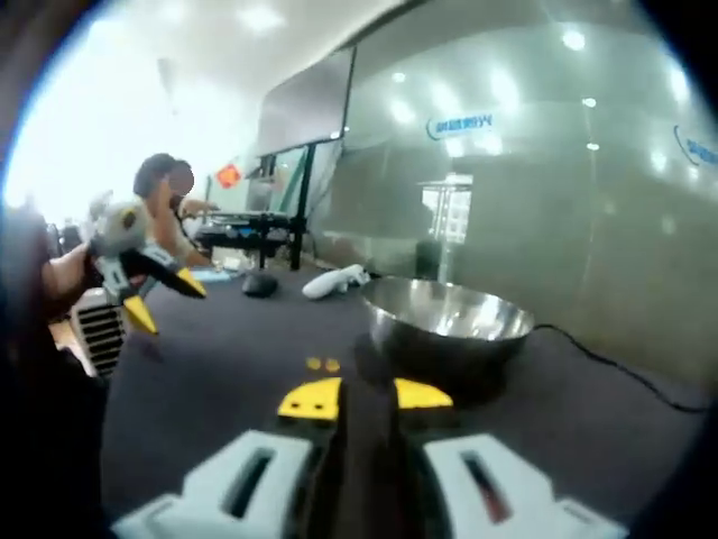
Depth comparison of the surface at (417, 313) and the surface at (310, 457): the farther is the surface at (417, 313).
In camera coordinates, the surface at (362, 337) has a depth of 33 cm.
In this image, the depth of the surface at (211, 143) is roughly 283 cm.
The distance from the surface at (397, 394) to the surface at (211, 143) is 434 cm.
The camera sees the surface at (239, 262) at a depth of 53 cm.
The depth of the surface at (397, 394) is 9 cm.
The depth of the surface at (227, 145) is 298 cm.
